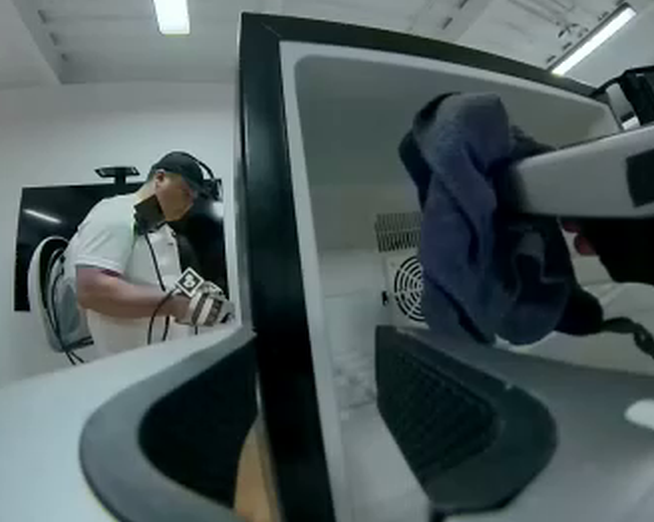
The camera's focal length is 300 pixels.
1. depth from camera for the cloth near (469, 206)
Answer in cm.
Approx. 12.0 centimetres.
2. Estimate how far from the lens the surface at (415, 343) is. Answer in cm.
Approx. 9.0 centimetres.
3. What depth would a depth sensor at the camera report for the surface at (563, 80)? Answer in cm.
Approx. 21.4 centimetres.
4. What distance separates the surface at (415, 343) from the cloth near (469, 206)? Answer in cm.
Approx. 6.5 centimetres.
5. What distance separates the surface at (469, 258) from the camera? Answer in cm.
Approx. 12.5 centimetres.
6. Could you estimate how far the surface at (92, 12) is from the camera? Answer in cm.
Approx. 128.5 centimetres.
